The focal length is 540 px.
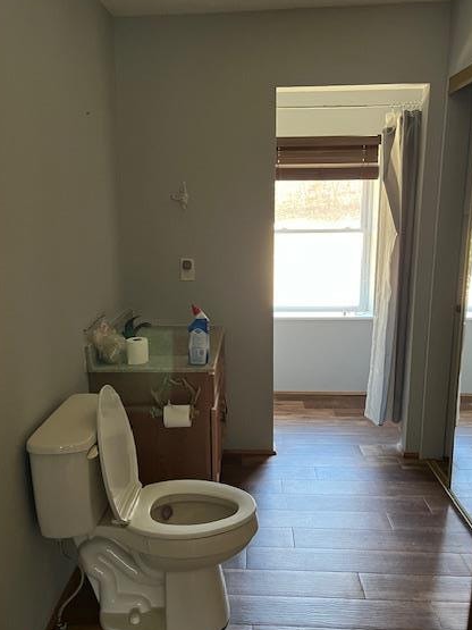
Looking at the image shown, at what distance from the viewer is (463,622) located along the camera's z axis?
6.58 feet

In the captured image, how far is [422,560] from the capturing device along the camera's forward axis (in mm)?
2359

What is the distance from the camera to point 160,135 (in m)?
2.97

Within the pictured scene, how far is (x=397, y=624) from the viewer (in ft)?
6.54

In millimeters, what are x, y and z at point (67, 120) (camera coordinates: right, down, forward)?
(-672, -774, 2151)

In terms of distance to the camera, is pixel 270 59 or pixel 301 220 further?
pixel 301 220

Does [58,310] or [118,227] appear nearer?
[58,310]

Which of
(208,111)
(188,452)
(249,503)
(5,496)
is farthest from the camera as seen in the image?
(208,111)

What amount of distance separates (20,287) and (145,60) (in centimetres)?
175

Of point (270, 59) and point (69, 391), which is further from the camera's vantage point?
point (270, 59)

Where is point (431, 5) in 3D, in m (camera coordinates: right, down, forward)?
(0.99, -1.56, 2.77)

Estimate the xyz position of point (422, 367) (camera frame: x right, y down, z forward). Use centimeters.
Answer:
(107, 30, 314)

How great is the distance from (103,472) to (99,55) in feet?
6.49

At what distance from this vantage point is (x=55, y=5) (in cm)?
204

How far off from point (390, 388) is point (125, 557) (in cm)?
194

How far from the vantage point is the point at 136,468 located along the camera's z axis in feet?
6.97

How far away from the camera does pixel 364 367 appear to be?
4276mm

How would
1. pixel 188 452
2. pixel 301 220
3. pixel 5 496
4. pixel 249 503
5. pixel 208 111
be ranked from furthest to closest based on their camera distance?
pixel 301 220, pixel 208 111, pixel 188 452, pixel 249 503, pixel 5 496

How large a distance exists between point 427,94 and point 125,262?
1.86 metres

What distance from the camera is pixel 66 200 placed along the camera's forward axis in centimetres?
213

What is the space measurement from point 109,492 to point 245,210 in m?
1.77

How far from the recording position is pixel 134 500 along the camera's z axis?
202 cm

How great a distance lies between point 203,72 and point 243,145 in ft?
1.43
